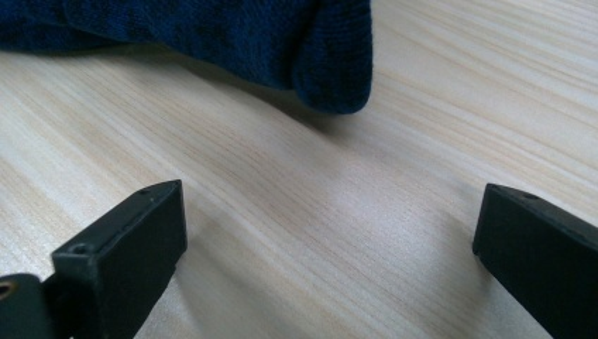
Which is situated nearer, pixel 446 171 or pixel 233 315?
pixel 233 315

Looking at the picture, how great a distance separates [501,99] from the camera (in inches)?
4.97

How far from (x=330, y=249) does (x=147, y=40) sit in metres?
0.11

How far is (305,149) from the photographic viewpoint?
115 millimetres

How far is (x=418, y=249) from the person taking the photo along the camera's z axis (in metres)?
0.10

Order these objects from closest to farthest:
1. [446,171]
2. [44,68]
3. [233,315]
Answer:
[233,315] → [446,171] → [44,68]

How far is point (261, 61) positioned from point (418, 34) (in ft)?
0.28

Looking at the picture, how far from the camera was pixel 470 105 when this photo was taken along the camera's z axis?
0.409 ft

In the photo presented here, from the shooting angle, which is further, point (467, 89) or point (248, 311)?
point (467, 89)

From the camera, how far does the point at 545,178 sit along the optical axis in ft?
0.36

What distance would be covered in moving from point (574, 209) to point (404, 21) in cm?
10.5

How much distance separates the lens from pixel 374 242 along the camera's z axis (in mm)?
99

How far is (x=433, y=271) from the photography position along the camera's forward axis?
95mm

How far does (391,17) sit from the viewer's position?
148mm

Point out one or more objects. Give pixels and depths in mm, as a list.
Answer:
- cloth (332, 64): 93 mm

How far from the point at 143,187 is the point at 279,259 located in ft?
0.18

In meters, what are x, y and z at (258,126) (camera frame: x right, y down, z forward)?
(-0.015, -0.017, 0.119)

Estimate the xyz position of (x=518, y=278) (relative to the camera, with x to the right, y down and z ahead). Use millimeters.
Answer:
(52, 26, 72)
